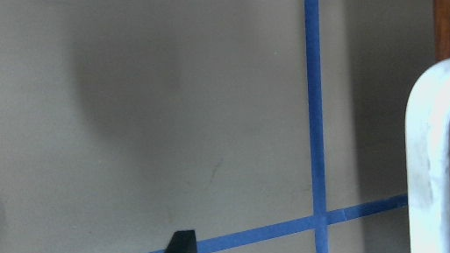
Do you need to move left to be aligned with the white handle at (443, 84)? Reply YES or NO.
NO

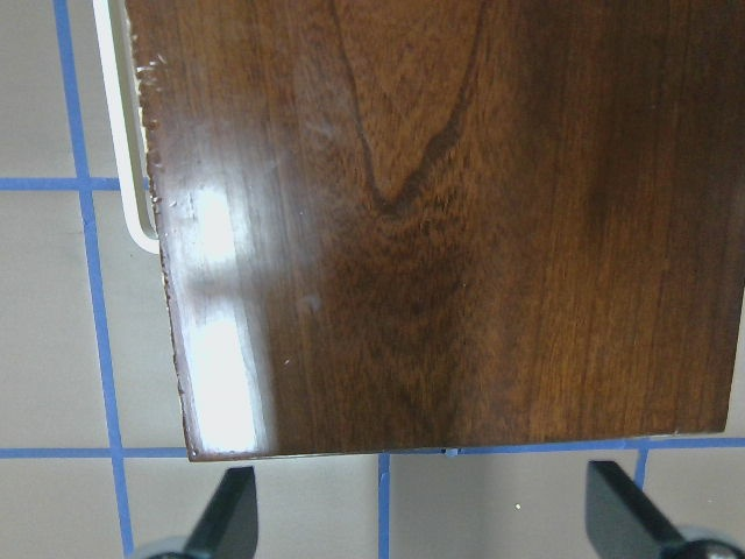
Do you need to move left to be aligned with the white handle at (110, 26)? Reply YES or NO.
YES

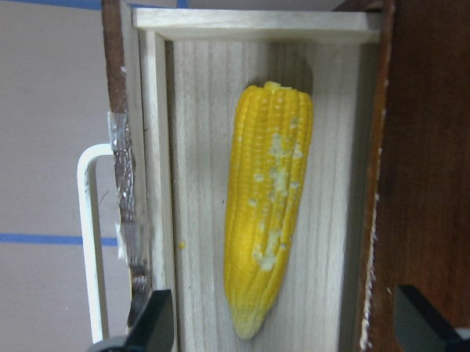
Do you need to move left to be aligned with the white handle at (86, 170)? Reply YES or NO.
YES

